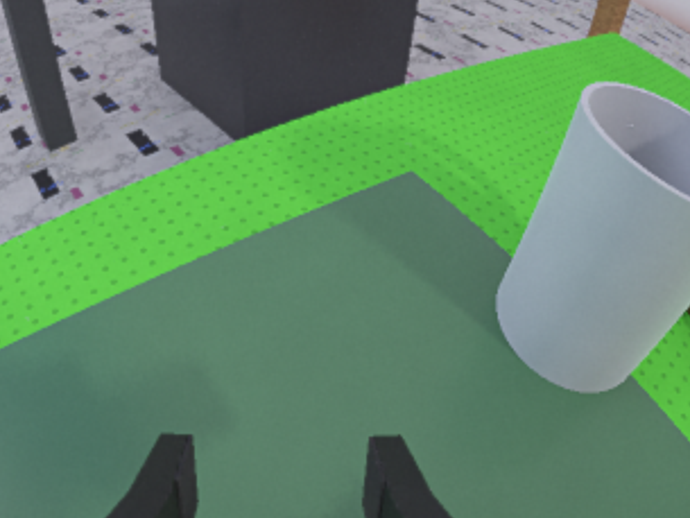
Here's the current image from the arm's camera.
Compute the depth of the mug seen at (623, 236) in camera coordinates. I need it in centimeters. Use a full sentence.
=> The camera is separated from the mug seen at (623, 236) by 16.7 cm.
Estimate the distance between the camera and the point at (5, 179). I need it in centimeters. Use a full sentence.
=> The z-distance from the camera to the point at (5, 179) is 131.1 cm.
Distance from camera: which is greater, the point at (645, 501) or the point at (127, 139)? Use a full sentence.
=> In this photo, of the point at (645, 501) and the point at (127, 139), the more distant one is the point at (127, 139).
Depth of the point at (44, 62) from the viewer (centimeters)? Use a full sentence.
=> Measured from the camera, the point at (44, 62) is 122.5 cm away.
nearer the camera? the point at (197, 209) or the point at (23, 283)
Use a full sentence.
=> Of the point at (197, 209) and the point at (23, 283), nearest the camera position is the point at (23, 283).
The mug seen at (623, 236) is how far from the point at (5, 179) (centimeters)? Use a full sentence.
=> The point at (5, 179) and the mug seen at (623, 236) are 158.7 cm apart.
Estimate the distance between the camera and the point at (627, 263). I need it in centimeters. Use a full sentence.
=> The distance from the camera to the point at (627, 263) is 17.0 cm.
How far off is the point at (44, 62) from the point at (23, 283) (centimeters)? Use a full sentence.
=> The actual distance between the point at (23, 283) and the point at (44, 62) is close to 131.7 cm.
